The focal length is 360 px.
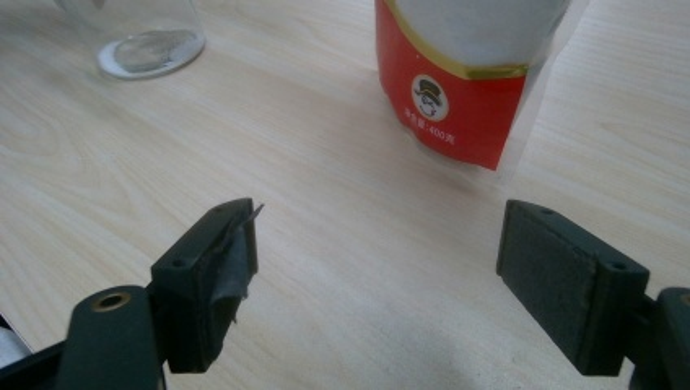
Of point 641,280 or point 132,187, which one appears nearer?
point 641,280

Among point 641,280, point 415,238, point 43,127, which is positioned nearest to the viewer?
point 641,280

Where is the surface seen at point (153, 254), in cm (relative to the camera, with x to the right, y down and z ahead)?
(-8.8, 2.7, 16.2)

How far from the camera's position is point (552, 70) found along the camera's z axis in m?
0.24

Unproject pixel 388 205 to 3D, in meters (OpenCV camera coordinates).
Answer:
(0.021, 0.005, 0.173)

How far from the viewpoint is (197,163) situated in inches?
7.76

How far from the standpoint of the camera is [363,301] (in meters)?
0.14

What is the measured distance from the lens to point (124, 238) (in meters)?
0.17

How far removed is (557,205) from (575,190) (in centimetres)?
1.4

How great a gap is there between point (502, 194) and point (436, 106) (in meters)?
0.06

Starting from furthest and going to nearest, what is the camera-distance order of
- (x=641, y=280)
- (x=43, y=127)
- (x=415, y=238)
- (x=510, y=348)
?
(x=43, y=127) > (x=415, y=238) > (x=510, y=348) > (x=641, y=280)

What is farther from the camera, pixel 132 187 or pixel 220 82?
pixel 220 82

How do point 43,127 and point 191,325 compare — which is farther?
point 43,127

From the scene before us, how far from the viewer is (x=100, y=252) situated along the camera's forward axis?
6.46 inches

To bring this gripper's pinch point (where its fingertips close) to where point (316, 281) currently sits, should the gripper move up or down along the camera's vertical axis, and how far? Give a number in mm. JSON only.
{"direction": "down", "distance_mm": 30}

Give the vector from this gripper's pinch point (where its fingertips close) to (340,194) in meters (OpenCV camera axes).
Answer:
(-0.011, -0.007, 0.066)

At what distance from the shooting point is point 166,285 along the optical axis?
0.208 ft

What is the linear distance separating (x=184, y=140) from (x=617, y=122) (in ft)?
0.83

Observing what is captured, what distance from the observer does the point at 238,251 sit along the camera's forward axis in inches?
3.20

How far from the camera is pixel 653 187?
0.565ft

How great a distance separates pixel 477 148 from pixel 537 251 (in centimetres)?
9.0

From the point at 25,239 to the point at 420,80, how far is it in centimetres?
20.4

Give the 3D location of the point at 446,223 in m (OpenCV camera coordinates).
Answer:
(0.047, 0.013, 0.164)

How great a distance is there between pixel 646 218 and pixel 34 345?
266mm

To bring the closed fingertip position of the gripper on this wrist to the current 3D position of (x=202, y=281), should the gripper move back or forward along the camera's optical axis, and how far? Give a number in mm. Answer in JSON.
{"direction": "back", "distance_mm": 48}

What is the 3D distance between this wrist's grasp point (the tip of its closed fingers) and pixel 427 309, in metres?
0.05

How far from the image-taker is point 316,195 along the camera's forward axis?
0.18 m
